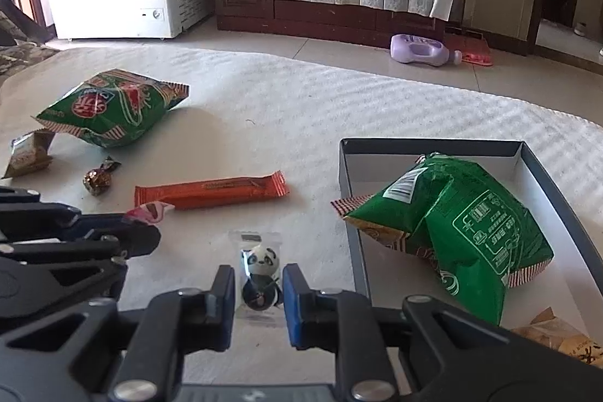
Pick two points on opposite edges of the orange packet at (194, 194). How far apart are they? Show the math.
True span ~ 12.4 cm
Opposite edges: (134, 201), (286, 184)
Span in pixels = sqrt((286 - 134)**2 + (201 - 184)**2) = 153 px
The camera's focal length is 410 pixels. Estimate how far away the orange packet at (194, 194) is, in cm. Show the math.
Distance from the camera = focal length * true span / span in pixels = 410 * 12.4 / 153 = 33.2 cm
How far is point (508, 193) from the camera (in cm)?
21.6
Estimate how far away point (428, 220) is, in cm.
20.8
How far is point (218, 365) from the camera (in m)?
0.21
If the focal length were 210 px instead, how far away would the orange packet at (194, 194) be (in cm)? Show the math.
Distance from the camera = focal length * true span / span in pixels = 210 * 12.4 / 153 = 17.0 cm
